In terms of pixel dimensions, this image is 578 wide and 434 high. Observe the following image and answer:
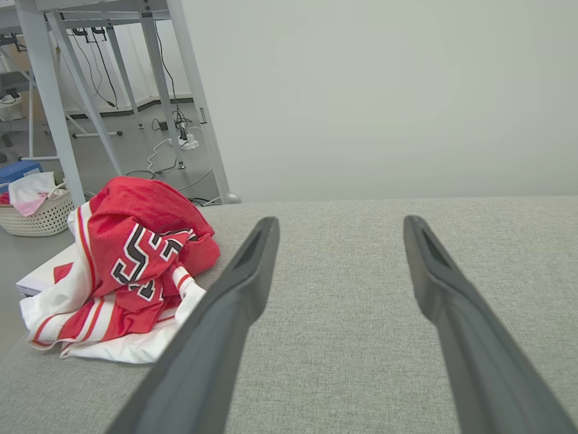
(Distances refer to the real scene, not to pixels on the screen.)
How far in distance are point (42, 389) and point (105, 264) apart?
0.12m

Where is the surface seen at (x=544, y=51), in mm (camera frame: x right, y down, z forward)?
(447, -291, 479)

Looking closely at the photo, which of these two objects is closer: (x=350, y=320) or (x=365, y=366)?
(x=365, y=366)

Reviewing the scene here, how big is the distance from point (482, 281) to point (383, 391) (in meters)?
0.15

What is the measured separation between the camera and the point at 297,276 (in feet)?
1.10

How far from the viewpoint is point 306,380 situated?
0.791 ft

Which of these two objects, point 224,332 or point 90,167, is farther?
point 90,167

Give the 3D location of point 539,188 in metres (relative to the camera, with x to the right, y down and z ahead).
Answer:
(0.544, -0.061, 0.612)

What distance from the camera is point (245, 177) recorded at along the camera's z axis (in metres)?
0.76

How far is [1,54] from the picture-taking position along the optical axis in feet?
6.41

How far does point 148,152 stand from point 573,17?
2041mm

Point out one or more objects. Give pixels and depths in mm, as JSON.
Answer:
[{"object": "basket", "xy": [42, 225], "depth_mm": 1216}, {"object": "garment", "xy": [122, 267], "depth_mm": 271}]

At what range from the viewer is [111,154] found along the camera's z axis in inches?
51.40

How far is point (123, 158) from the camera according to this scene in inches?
76.47

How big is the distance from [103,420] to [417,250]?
0.908ft

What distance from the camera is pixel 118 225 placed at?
10.52 inches

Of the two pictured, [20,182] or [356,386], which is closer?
[356,386]

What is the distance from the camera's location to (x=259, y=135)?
693 millimetres
